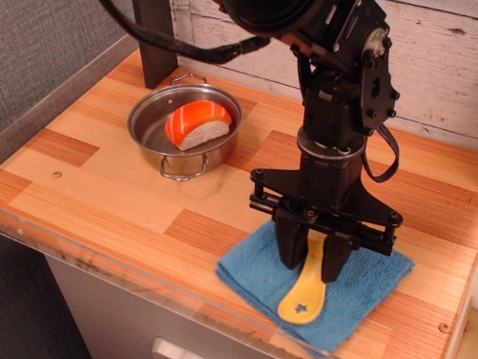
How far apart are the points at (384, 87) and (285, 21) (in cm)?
10.3
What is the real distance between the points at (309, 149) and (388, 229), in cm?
7.6
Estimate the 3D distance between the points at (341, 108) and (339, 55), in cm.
4.4
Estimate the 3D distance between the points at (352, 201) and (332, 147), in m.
0.051
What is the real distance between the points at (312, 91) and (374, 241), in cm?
10.9
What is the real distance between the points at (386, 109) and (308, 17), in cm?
11.7
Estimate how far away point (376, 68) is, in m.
0.297
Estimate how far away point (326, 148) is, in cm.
33.3
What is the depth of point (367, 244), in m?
0.374
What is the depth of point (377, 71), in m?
0.299
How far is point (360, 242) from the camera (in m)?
0.376
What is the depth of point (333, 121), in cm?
32.1
